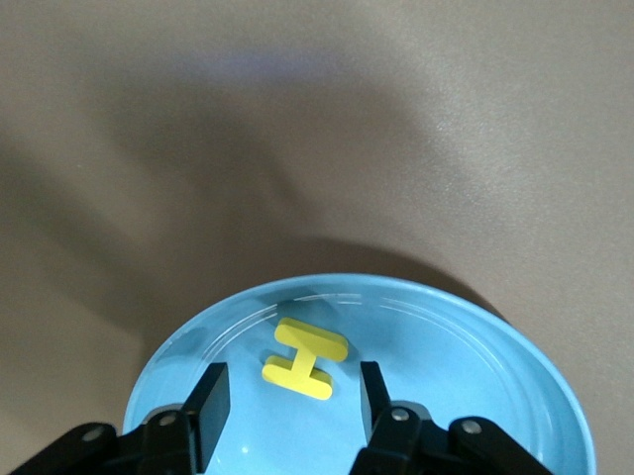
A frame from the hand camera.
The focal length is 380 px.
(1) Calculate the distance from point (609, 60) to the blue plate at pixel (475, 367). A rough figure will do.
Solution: around 12 cm
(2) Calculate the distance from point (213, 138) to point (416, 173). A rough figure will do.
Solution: around 8 cm
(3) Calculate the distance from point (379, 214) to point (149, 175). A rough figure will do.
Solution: around 9 cm
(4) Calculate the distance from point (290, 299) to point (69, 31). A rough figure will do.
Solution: around 13 cm
